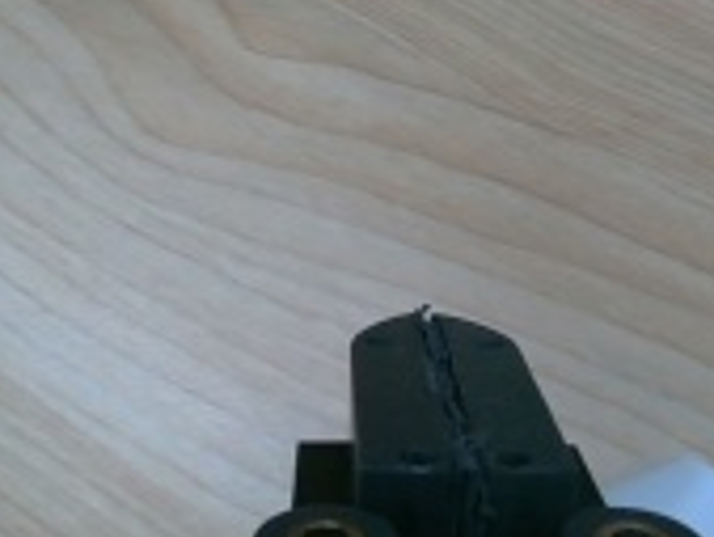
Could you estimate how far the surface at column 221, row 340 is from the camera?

About 5.6 in from the camera.

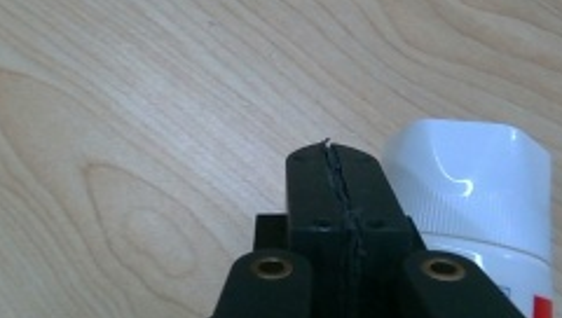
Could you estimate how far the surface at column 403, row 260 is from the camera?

About 2.9 in from the camera.

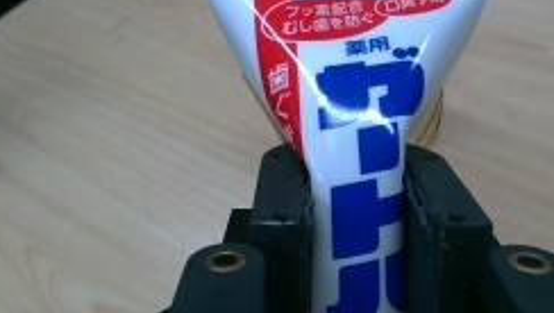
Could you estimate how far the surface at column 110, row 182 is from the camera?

About 12.9 in from the camera.

